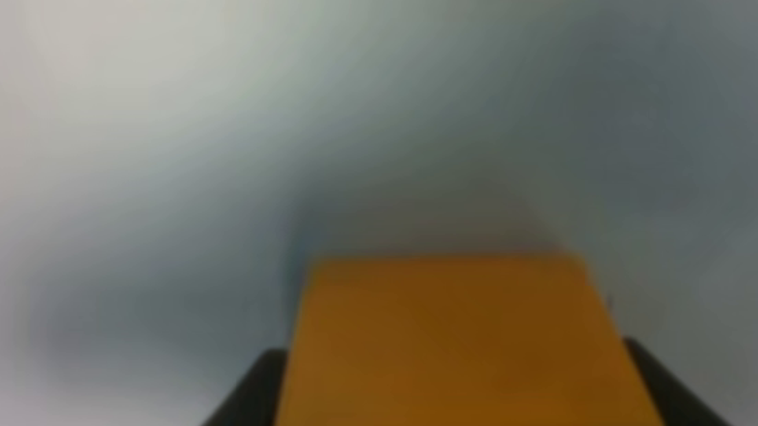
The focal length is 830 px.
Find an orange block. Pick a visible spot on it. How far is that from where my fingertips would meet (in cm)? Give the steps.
Where the fingertips would meet: pixel (432, 385), depth ≈ 12.0 cm
Orange block: pixel (471, 381), depth ≈ 9.7 cm
Ahead = object depth - fingertip depth = 9.7 - 12.0 = -2.3 cm
Right of the fingertips ≈ 0.4 cm
Down from the fingertips ≈ -0.6 cm
Straight-line distance = √(ahead² + right² + down²) = √((-2.3)² + 0.4² + (-0.6)²) = 2.4 cm
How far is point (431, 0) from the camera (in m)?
0.11
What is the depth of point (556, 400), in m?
0.10
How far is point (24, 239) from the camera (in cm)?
11.6
